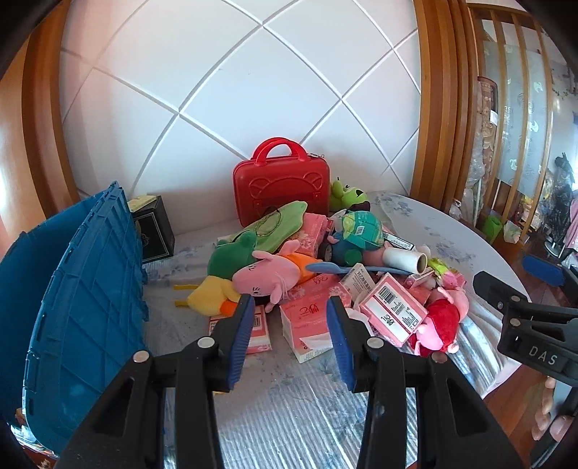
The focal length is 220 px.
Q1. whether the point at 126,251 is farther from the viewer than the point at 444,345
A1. Yes

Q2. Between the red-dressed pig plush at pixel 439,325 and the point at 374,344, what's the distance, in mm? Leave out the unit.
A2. 347

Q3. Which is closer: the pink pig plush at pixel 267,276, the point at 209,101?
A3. pink pig plush at pixel 267,276

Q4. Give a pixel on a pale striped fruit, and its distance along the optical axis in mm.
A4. Not in this picture

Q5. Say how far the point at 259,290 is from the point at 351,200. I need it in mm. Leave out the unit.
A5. 512

